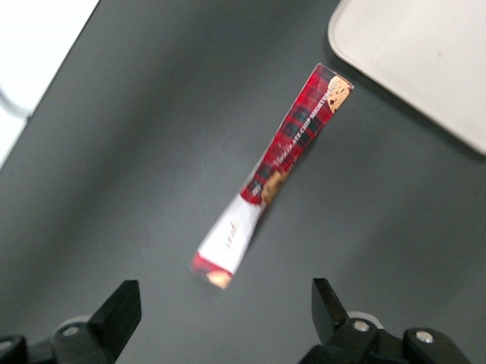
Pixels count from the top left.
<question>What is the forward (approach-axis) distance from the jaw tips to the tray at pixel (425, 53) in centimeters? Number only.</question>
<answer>20.6</answer>
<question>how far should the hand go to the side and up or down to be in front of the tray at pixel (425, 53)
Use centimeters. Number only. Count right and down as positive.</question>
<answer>[22.2, -17.4]</answer>
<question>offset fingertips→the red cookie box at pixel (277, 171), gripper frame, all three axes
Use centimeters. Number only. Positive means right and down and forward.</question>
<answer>[4.3, -4.7, 12.3]</answer>
